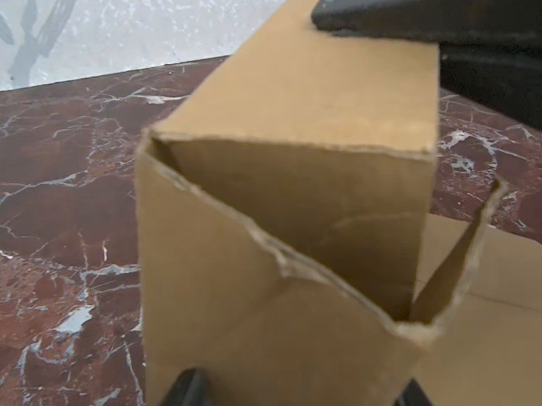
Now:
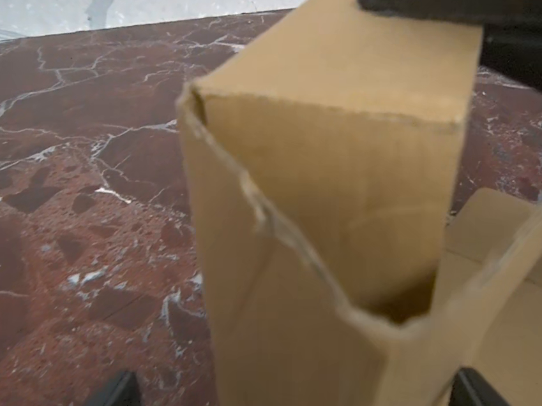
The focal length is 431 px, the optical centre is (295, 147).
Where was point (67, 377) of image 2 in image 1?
out of view
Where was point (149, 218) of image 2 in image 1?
[27, 272]
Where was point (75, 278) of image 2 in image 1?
out of view
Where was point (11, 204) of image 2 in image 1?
out of view
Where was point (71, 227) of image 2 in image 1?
out of view
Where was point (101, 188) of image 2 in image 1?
out of view
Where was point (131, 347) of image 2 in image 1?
out of view
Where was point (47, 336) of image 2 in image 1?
out of view
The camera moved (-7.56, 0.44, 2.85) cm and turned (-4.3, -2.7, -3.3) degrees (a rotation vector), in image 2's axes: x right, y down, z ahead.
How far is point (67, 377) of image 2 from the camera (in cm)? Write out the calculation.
Same point in image 1: out of view, so can't triangulate
Depth: about 18.7 cm
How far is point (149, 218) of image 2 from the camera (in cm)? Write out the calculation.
Same point in image 1: (27, 272)
Lens distortion: small, but non-square pixels can throw off triangulation
Depth: about 26.5 cm
